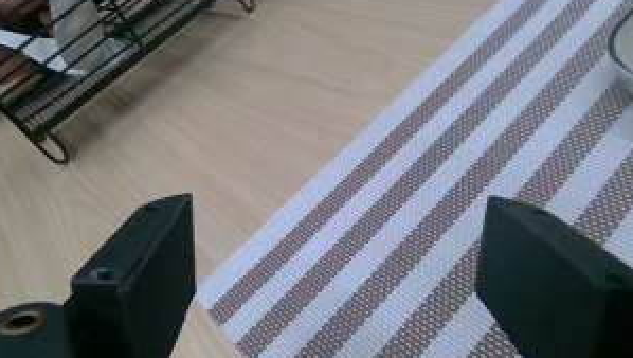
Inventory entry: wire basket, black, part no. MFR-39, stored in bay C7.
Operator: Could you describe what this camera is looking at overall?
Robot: The view shows a light wood-grain surface with a striped mat lying diagonally across it. A black wire basket or rack with some items inside is at the upper left, and the rim of a pale dish or bowl peeks in at the right edge. Two dark gripper fingers reach in from the bottom.
Operator: Going by depth from the camera, is the spot at (x=83, y=219) the nearer one relative to the placemat near (x=481, y=172)? (yes/no)
Robot: no
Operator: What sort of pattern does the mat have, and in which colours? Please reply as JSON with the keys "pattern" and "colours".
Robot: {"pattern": "stripes", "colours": ["white", "greyish brown"]}
Operator: How far off is the spot at (x=621, y=68) from whoever took this picture (inches)? Roughly is fine.
Robot: Somewhere near 7 inches.
Operator: In three-dimensional space, how far apart are the spot at (x=627, y=316) and the placemat near (x=481, y=172) (inches)? Roughly is fine.
Robot: Straight line: 5 inches.
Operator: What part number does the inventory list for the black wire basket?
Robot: MFR-39
